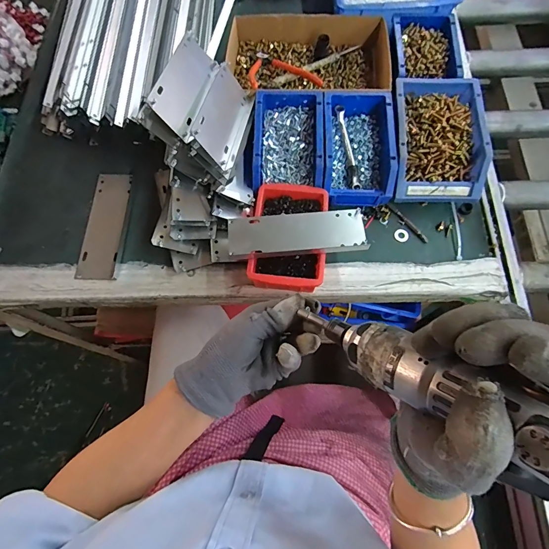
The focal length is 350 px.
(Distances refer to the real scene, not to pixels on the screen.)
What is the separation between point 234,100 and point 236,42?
19.0 centimetres

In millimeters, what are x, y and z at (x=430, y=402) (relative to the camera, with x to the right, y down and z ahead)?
(88, 72, 197)

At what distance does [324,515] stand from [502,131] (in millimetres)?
695

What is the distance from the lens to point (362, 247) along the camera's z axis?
0.452 meters

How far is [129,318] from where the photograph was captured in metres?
0.898

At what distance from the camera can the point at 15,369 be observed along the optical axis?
1200mm

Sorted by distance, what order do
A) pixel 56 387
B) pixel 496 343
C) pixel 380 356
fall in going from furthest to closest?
pixel 56 387 → pixel 380 356 → pixel 496 343

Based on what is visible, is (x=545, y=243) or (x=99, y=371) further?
(x=99, y=371)

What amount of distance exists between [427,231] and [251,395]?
41.8 centimetres

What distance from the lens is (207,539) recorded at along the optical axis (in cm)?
25.3

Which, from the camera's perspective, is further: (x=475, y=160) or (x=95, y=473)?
(x=475, y=160)

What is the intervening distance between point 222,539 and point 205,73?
0.540 m

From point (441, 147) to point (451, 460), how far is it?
45.3cm

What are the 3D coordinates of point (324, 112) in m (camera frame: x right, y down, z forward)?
(0.074, -0.239, 0.516)

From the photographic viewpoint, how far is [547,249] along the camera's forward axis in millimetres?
798

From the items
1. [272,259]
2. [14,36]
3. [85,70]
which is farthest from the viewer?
[14,36]

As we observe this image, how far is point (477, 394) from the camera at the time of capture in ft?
0.533

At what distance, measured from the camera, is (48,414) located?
1.167m

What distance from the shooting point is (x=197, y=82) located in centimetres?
47.7

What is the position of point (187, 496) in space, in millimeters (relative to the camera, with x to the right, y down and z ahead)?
(-76, 194, 306)

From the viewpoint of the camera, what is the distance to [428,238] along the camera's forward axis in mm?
520

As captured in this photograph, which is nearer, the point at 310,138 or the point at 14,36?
the point at 310,138

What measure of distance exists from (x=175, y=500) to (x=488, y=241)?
517 millimetres
